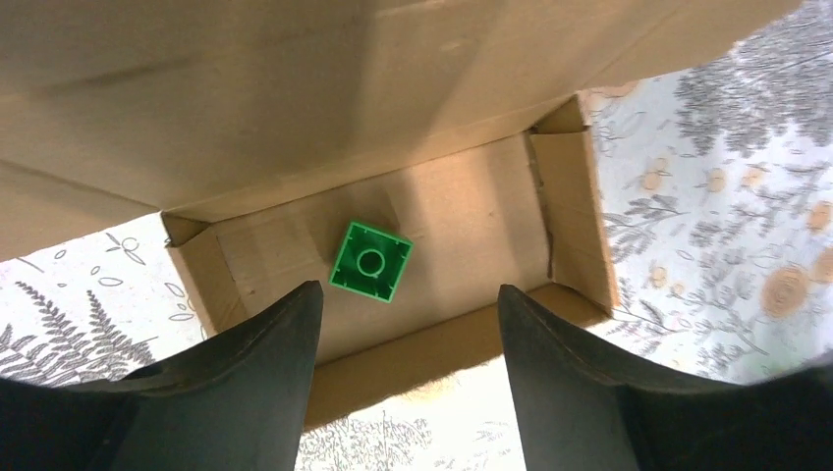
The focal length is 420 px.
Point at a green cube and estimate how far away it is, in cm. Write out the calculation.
Position in the image: (374, 252)
Edge pixels: (339, 251), (401, 273)
Span in the image = √((401 - 339)² + (273 - 251)²) = 66 px
True span ≈ 3.3 cm
Distance = focal length · true span / span in the image = 420 · 3.3 / 66 = 21.0 cm
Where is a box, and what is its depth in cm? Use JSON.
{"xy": [273, 120], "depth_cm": 10.6}
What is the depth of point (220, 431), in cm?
7.2
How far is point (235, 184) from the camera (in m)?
0.152
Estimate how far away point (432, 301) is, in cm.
23.6
